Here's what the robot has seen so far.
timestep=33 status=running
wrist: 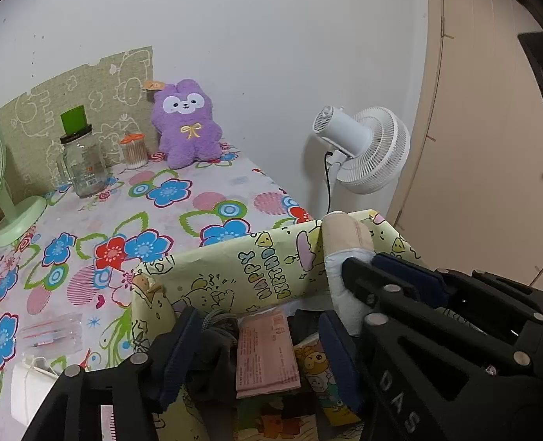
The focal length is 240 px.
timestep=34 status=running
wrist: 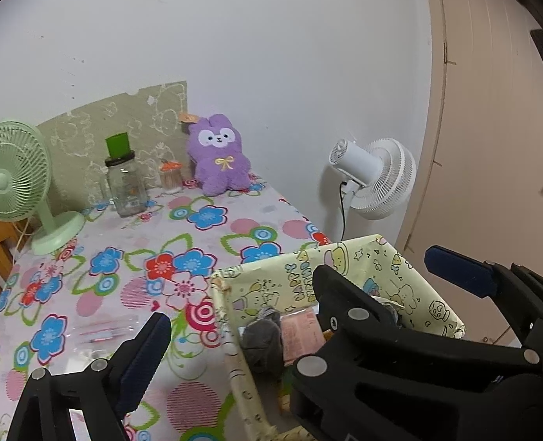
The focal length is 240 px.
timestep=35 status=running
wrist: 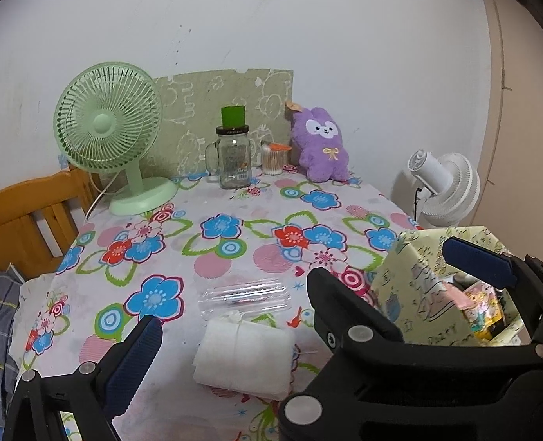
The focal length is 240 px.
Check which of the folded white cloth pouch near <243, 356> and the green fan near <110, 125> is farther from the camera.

green fan

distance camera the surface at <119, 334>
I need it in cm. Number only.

21.6

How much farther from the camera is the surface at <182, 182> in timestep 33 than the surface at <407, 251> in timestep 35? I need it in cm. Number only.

20.7

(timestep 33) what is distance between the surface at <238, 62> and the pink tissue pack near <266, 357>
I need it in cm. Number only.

63.8

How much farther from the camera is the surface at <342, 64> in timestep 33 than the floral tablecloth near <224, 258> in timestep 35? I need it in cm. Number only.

31.2

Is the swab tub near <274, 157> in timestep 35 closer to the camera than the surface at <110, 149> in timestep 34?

No.

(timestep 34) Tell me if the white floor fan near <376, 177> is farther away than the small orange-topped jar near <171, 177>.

Yes.

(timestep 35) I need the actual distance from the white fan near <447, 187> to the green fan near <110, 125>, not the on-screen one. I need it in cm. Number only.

92.6

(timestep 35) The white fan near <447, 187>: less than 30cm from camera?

No.

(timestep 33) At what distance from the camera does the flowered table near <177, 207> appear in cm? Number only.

35.3

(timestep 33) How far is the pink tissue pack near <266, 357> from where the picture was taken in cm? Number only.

13.7

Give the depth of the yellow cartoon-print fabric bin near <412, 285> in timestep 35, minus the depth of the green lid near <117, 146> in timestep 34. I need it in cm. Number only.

-21.6

